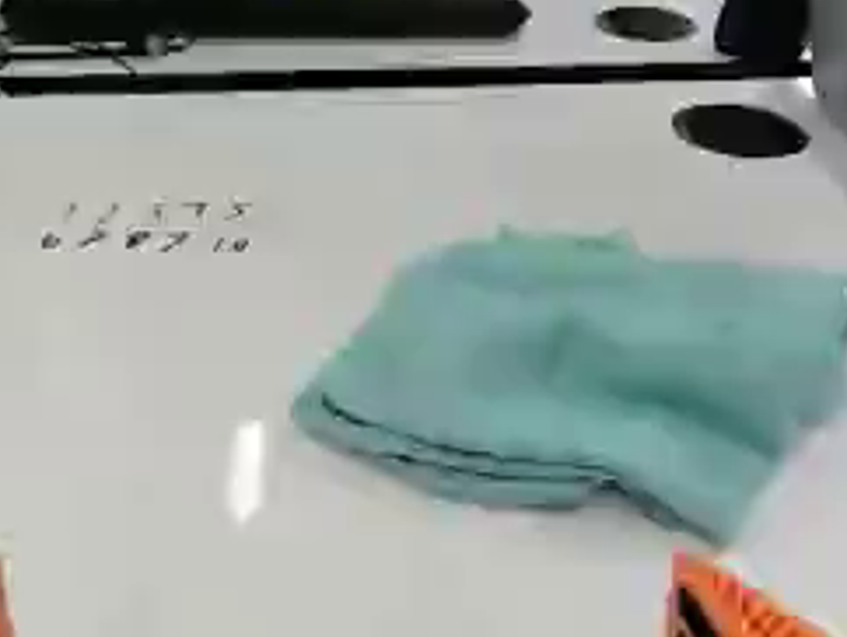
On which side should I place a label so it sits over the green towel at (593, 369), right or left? right
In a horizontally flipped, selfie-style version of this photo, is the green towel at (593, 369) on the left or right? left
